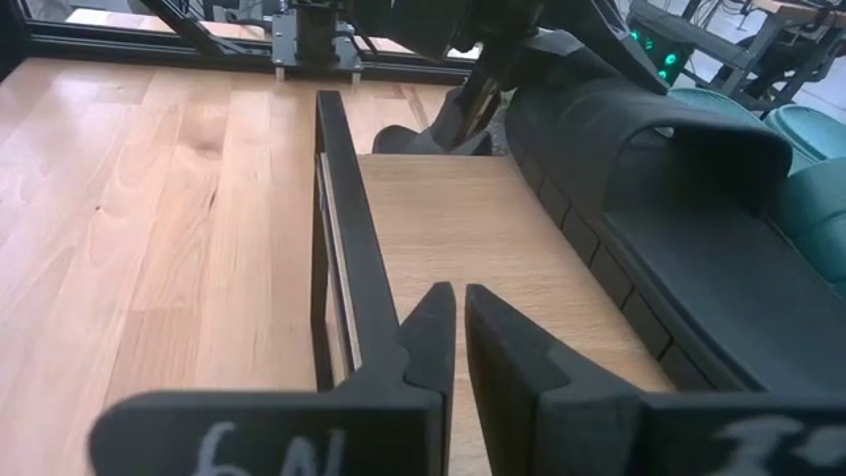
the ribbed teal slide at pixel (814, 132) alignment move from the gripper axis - 0.247 m right, 0.021 m up
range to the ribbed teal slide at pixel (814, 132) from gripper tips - 0.314 m
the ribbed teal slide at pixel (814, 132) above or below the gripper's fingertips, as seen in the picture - above
